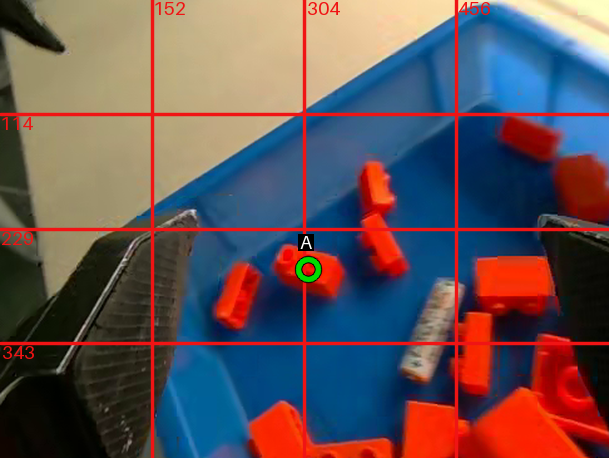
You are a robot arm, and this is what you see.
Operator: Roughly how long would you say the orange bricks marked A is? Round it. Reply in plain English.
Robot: My estimate is 0.03 m.
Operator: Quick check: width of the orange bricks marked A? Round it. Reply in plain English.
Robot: 0.02 m or so.
